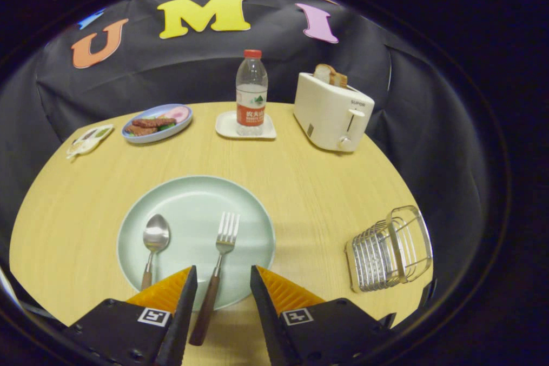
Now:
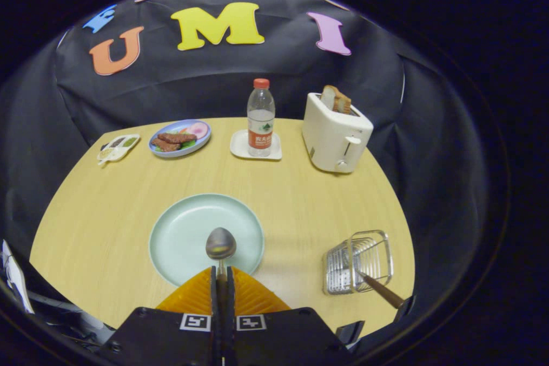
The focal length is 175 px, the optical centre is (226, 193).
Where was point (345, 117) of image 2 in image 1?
[345, 91]
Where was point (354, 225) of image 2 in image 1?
[369, 207]
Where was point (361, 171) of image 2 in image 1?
[362, 151]
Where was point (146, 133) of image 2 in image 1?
[120, 123]
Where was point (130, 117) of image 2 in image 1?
[105, 109]
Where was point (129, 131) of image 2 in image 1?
[102, 123]
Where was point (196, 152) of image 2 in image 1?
[175, 135]
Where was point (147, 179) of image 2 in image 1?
[120, 167]
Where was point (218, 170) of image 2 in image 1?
[202, 152]
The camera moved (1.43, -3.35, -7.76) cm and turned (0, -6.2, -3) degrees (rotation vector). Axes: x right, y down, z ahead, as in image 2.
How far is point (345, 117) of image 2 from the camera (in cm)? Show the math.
In image 1: (345, 91)
Lens distortion: too large to triangulate
Estimated depth ≈ 26.6 cm
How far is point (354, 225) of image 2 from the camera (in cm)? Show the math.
In image 1: (369, 207)
Lens distortion: too large to triangulate
Estimated depth ≈ 28.1 cm
